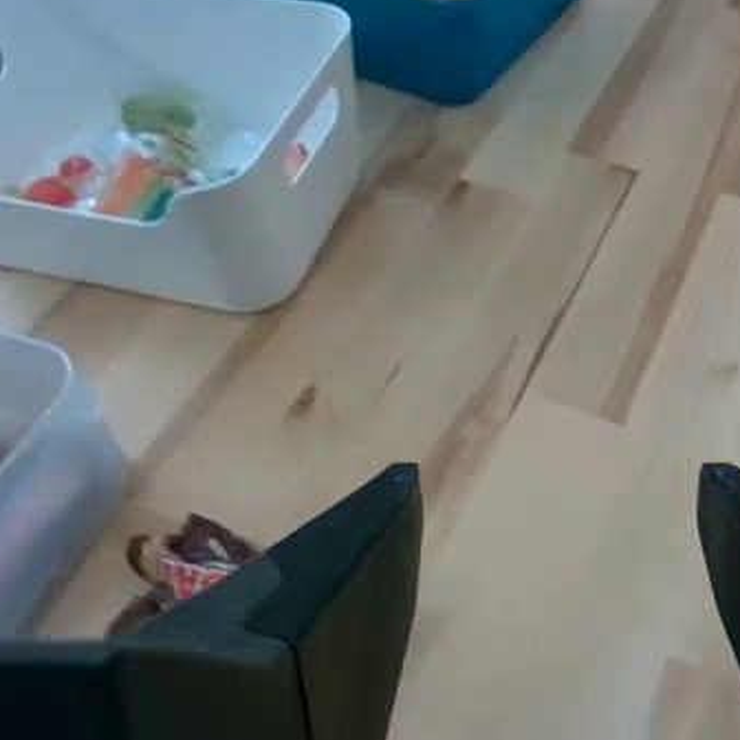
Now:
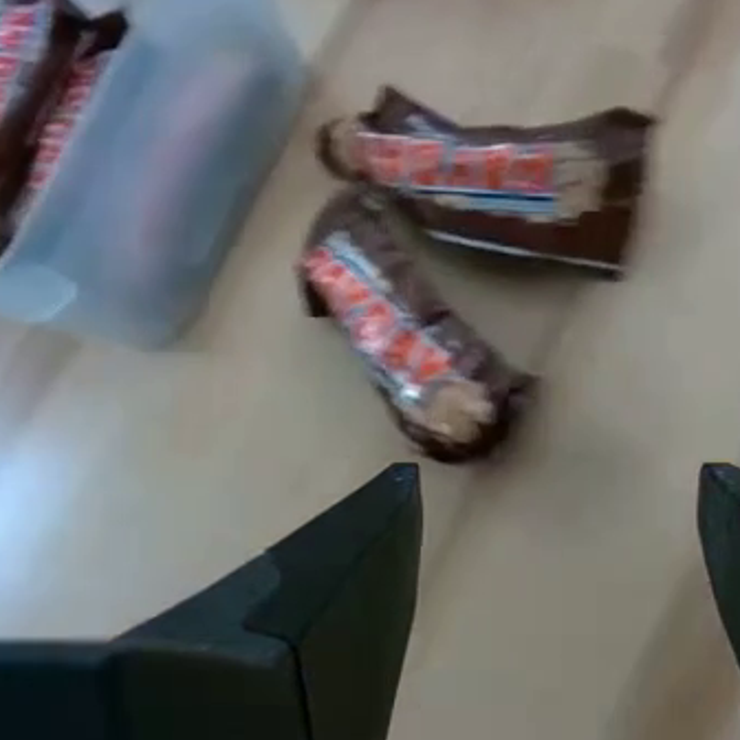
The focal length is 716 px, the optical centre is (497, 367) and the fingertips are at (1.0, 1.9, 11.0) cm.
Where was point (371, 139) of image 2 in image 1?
[172, 566]
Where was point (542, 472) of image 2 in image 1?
out of view
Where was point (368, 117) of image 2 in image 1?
[174, 543]
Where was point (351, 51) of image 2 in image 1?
[172, 459]
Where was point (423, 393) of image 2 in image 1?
out of view
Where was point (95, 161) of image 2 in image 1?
out of view
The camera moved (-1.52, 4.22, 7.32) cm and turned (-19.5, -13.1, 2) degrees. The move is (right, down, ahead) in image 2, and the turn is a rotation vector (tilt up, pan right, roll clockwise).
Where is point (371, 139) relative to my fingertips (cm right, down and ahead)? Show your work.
In image 1: (172, 566)
Lens distortion: small
Without the rotation = (172, 566) rotated by (19.5, 13.1, -2) degrees = (365, 319)
Shift in y = 319 - 139 = 180 px
Pixels from centre = 319 - 367 = -48 px
Depth = (focal length · move down - pixels from centre · move ahead) / shift = (716 · 4.22 - (-48) · 7.32) / 180 = (3021.52 - (-351.36)) / 180 = 3372.88 / 180 = 18.7 cm
Right of the camera = (x - centre x) · depth / focal length = (371 - 497) · 18.7 / 716 = -3.3 cm
Down from the camera = (y - centre y) · depth / focal length = (139 - 367) · 18.7 / 716 = -6.0 cm
From the fingertips = (right, down, depth) - fingertips = (-3.3, -6.0, 18.7) - (1.0, 1.9, 11.0) = (-4.3, -7.9, 7.7) cm
Between the fingers? no
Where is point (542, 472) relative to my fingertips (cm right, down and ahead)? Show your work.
In image 1: out of view, so can't triangulate
Depth ≈ 18.2 cm
Right of the camera = (x - centre x) · depth / focal length = (542 - 497) · 18.2 / 716 = 1.1 cm
Down from the camera = (y - centre y) · depth / focal length = (472 - 367) · 18.2 / 716 = 2.7 cm
From the fingertips = (right, down, depth) - fingertips = (1.1, 2.7, 18.2) - (1.0, 1.9, 11.0) = (0.1, 0.8, 7.2) cm
Between the fingers? no
